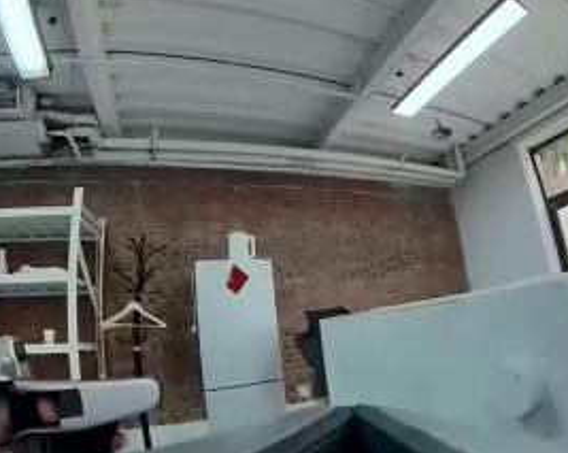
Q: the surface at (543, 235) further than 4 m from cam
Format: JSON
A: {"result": false}
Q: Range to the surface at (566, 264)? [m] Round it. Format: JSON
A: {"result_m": 2.3}
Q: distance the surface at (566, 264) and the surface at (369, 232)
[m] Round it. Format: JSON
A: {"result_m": 2.0}
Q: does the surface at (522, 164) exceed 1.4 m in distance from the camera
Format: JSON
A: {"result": true}
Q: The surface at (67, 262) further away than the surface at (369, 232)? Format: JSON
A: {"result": false}
